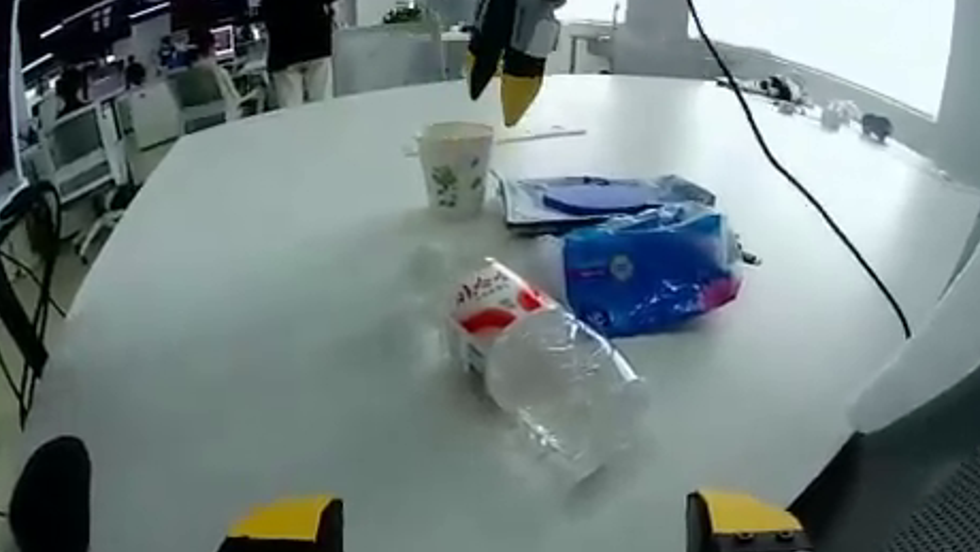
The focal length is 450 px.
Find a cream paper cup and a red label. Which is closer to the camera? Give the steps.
Cream paper cup: at (454, 167), depth ≈ 38.7 cm
Red label: at (495, 318), depth ≈ 22.1 cm
Depths: 22.1 < 38.7
Answer: red label
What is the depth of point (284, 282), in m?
0.335
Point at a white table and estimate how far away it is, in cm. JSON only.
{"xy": [246, 329], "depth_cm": 28.8}
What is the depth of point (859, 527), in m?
0.165
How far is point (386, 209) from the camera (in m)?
0.442
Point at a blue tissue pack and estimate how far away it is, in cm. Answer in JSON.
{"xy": [652, 271], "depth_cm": 30.9}
